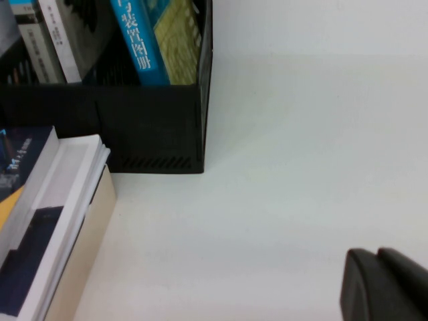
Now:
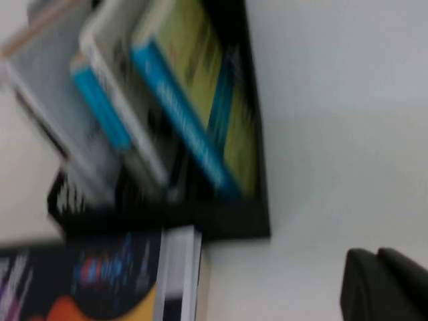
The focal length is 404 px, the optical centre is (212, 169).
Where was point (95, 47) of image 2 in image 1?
out of view
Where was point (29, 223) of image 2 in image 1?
out of view
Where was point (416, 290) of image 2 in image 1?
on the gripper
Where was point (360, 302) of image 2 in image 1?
on the gripper
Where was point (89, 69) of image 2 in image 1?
out of view
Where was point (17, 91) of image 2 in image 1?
out of view
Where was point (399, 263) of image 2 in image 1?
on the gripper
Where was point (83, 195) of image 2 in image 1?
out of view
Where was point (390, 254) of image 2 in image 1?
on the gripper
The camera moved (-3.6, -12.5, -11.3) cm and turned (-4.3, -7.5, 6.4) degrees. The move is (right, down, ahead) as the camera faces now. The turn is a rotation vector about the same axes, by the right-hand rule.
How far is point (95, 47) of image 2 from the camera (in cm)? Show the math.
Match in image 1: out of view, so can't triangulate
Estimated depth ≈ 37.1 cm
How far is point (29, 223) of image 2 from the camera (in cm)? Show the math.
Match in image 1: out of view, so can't triangulate
Estimated depth ≈ 59.0 cm
